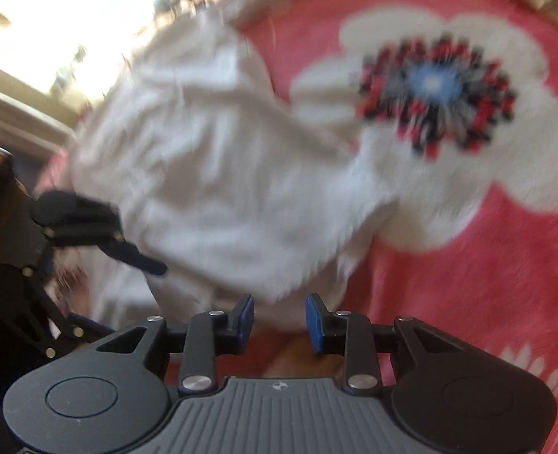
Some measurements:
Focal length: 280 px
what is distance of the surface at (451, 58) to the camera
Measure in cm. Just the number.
19.1

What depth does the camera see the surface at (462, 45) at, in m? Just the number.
0.187

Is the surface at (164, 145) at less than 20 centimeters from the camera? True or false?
False

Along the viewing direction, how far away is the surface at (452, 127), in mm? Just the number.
179

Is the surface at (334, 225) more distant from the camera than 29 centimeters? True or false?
False

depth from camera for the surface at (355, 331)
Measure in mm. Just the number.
83

